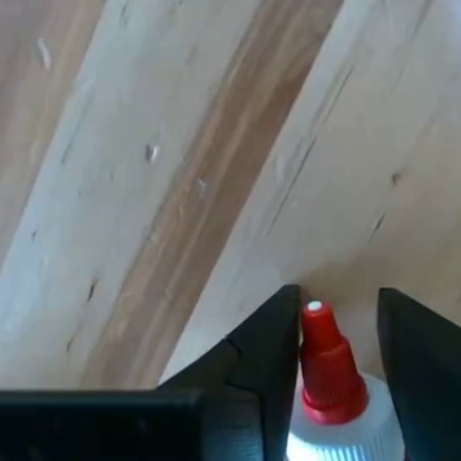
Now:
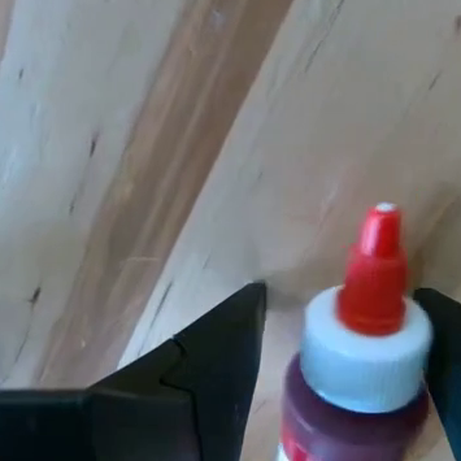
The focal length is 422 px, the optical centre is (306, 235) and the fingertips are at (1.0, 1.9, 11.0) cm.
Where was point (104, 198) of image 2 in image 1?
[99, 336]
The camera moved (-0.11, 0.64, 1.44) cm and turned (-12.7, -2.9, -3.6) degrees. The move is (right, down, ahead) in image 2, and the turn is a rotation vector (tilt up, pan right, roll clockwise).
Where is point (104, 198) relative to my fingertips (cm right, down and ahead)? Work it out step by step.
Match in image 1: (99, 336)
Lens distortion: small
Without the rotation = (99, 336) rotated by (12.7, 2.9, 3.6) degrees = (127, 228)
Shift in y = 228 − 198 = 30 px
Pixels from centre = 228 − 235 = -7 px
Depth = (focal length × move down − pixels from centre × move ahead) / shift = (422 × 0.64 − (-7) × 1.44) / 30 = (270.08 − (-10.08)) / 30 = 280.16 / 30 = 9.3 cm
Right of the camera = (x − centre x) × depth / focal length = (104 − 306) × 9.3 / 422 = -4.5 cm
Down from the camera = (y − centre y) × depth / focal length = (198 − 235) × 9.3 / 422 = -0.8 cm
From the fingertips = (right, down, depth) − fingertips = (-4.5, -0.8, 9.3) − (1.0, 1.9, 11.0) = (-5.5, -2.7, -1.7) cm
Between the fingers? no
